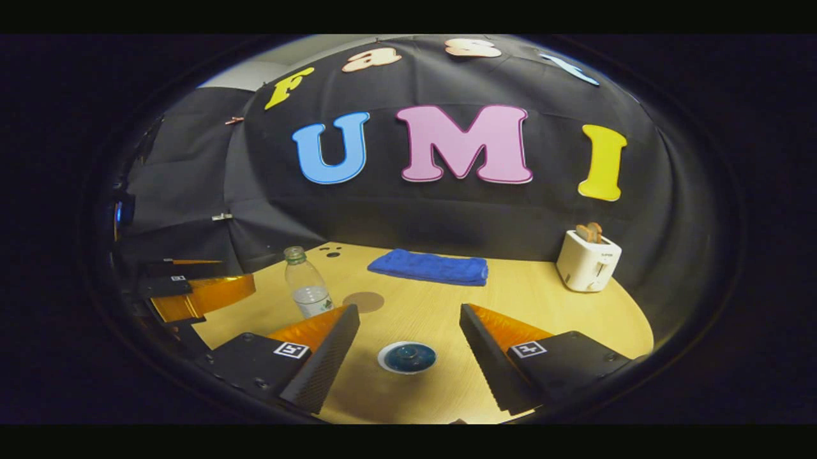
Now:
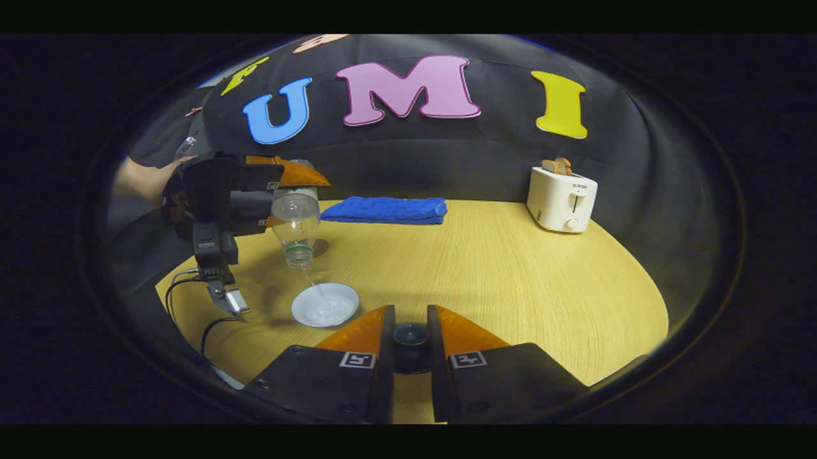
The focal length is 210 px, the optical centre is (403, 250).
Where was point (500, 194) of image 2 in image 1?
[533, 255]
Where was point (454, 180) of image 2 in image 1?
[495, 241]
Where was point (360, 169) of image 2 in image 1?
[409, 222]
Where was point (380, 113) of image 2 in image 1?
[439, 171]
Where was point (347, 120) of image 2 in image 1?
[406, 174]
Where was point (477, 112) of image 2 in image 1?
[529, 178]
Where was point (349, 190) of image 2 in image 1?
[394, 241]
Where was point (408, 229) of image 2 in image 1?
[457, 290]
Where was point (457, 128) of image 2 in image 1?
[508, 192]
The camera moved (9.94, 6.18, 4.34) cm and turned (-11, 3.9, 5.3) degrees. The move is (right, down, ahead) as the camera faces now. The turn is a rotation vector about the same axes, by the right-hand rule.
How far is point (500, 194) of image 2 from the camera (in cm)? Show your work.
Same point in image 1: (533, 255)
Lens distortion: too large to triangulate
Depth: about 61.7 cm
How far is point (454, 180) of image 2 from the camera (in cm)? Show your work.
Same point in image 1: (495, 241)
Lens distortion: too large to triangulate
Depth: about 61.7 cm
